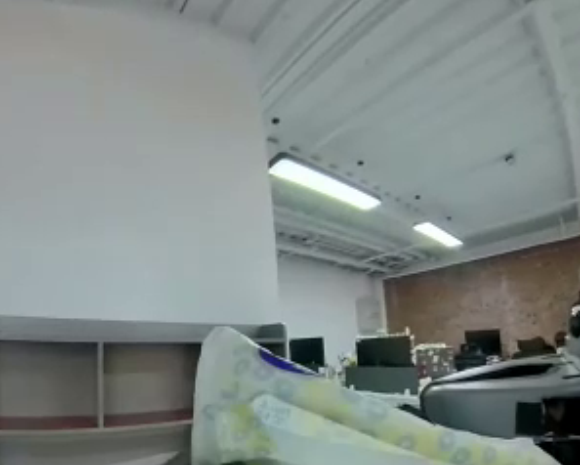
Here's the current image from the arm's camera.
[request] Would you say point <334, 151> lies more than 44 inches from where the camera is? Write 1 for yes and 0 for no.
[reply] 1
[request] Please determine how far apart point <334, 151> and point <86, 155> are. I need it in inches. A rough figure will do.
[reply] About 87 inches
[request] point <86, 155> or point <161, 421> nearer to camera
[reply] Point <161, 421>
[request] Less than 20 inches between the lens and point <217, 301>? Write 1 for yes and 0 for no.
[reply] 0
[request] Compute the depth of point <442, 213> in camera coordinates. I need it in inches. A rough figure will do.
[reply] About 158 inches
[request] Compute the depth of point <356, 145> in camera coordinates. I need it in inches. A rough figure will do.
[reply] About 105 inches
